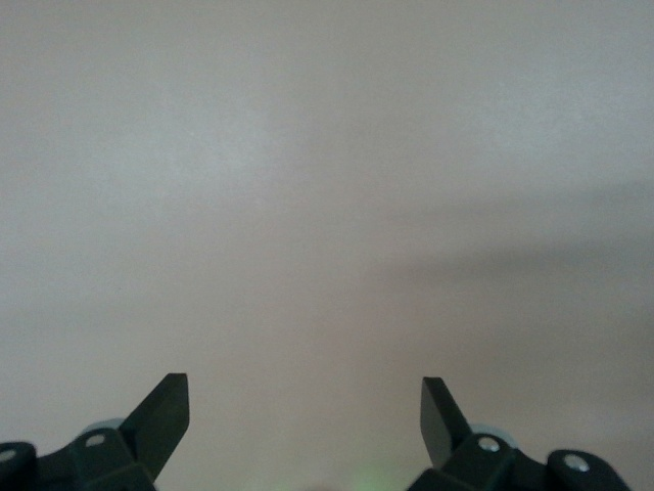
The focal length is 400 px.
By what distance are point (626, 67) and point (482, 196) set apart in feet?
0.840

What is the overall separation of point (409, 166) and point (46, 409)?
0.710 meters

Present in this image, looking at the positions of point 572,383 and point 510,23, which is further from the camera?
point 572,383

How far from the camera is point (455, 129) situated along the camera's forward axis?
1.844 feet

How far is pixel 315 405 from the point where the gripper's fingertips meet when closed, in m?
0.514

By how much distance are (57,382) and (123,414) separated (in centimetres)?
11.9

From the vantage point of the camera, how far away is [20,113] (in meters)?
0.575

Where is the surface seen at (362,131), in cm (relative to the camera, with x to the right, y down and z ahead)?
(4.6, -16.9, 56.7)

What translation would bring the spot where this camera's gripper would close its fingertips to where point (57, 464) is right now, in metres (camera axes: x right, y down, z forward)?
(-0.060, -0.007, -0.063)

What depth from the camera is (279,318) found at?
0.618 m

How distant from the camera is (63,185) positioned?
0.592 m

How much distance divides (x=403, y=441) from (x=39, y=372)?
1.996 ft

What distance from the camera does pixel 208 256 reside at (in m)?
0.605

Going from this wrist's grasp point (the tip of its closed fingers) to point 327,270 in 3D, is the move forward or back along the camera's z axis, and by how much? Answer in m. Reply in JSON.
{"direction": "forward", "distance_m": 0.439}

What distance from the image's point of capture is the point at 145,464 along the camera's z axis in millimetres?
119

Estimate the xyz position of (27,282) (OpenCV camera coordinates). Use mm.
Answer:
(-479, 52, 620)

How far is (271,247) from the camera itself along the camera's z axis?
0.599 metres

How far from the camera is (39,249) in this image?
24.02 inches

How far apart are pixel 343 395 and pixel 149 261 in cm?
37.1

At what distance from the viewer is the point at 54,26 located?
55.4 cm

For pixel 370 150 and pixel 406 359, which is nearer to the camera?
pixel 370 150

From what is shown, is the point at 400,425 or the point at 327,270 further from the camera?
the point at 400,425

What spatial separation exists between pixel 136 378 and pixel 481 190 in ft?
2.026

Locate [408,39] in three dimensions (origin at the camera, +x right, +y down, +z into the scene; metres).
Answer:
(0.108, -0.290, 0.543)

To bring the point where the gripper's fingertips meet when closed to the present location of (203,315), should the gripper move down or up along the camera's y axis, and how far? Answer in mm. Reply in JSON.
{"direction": "down", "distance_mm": 41}
